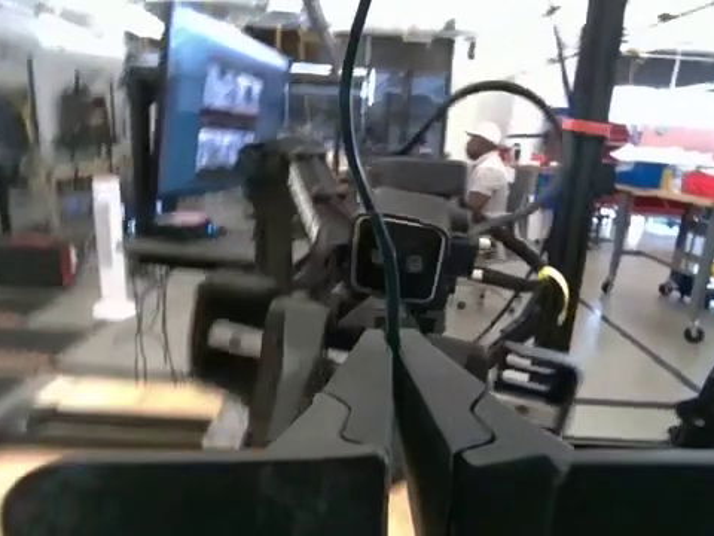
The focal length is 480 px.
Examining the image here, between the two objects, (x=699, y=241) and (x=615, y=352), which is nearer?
(x=615, y=352)

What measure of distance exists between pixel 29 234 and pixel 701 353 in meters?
5.01

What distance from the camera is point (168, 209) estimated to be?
3.862ft

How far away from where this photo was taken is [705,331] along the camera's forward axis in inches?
136.41

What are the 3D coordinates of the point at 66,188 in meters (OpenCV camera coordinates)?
(-2.527, -0.692, 4.142)

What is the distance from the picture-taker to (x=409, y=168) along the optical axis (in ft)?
0.96

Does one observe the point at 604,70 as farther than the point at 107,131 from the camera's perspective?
No

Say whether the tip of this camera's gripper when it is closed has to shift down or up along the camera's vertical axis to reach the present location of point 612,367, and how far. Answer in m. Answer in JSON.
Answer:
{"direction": "down", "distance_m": 0.570}

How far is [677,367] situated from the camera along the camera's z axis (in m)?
2.91

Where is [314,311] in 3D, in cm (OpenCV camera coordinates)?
(-2.0, 2.1, 22.9)

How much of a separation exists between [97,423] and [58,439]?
5.2 centimetres

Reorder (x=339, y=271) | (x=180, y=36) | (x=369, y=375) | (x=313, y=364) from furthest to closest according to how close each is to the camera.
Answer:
(x=180, y=36)
(x=339, y=271)
(x=313, y=364)
(x=369, y=375)

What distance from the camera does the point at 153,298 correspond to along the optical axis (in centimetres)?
340.9

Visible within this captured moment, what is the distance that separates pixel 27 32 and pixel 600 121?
487.4 centimetres

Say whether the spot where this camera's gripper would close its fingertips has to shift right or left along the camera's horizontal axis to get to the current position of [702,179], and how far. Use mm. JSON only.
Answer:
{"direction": "right", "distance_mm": 2338}

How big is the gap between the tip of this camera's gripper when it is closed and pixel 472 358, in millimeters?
112

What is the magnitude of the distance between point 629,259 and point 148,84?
4.71m

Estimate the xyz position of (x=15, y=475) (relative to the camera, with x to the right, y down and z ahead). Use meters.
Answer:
(-0.424, 0.258, 0.586)

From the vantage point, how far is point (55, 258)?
11.908ft

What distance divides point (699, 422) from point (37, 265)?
4.17 meters

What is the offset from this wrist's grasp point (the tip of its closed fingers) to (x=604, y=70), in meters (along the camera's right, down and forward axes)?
(0.250, -0.227, 0.396)

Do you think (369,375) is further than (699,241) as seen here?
No

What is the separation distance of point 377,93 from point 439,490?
15.222 feet

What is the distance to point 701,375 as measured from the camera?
2800mm

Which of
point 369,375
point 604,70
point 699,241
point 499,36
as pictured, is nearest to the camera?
point 369,375

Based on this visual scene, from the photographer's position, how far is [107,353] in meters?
2.71

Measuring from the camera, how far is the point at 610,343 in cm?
320.7
